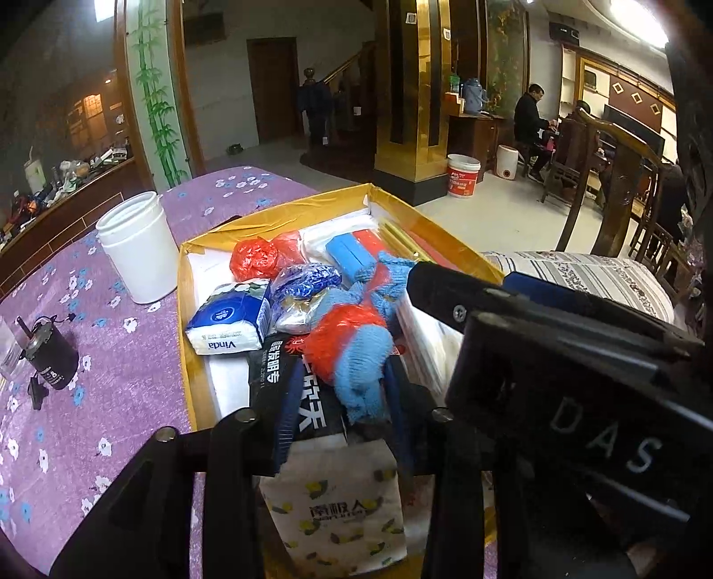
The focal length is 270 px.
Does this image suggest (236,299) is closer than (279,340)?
No

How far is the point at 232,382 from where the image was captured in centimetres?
18.2

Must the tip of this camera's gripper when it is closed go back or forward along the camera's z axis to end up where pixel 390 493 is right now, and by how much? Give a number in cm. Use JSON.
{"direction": "back", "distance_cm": 4.6}

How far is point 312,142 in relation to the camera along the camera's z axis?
3.048m

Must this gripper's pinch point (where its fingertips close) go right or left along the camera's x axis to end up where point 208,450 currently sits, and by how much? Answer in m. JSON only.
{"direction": "left", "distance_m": 0.039}

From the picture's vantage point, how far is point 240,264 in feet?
0.776

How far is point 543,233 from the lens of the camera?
1798 mm

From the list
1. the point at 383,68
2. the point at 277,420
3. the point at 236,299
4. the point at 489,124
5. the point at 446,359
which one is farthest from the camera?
the point at 489,124

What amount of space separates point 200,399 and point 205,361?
0.155 feet

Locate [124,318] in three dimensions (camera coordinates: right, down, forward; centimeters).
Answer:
(-24.6, 3.0, 23.8)

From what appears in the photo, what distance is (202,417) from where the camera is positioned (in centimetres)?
13.1

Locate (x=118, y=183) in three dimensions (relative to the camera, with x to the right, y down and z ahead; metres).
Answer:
(-0.909, -0.440, 0.773)

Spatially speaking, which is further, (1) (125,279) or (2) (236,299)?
(1) (125,279)

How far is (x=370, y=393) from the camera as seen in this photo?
0.112 m

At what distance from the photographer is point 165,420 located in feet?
0.525

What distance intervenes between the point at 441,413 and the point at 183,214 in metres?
0.519

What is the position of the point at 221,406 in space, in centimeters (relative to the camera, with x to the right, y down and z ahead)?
(-8.4, 8.0, 16.7)

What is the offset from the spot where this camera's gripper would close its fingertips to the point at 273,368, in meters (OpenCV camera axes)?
(-0.039, 0.009, 0.020)

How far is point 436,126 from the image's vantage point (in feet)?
5.724

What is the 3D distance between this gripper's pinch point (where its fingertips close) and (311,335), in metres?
0.023

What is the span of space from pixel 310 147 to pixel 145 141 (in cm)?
255.4

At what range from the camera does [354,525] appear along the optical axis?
8.0 centimetres

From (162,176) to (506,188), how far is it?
3.079 m

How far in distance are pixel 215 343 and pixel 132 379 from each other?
0.114 meters

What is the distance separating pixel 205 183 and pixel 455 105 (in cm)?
204.8

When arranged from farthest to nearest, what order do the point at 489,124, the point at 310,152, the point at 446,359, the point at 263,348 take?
the point at 310,152 → the point at 489,124 → the point at 263,348 → the point at 446,359

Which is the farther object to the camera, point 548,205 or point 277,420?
point 548,205
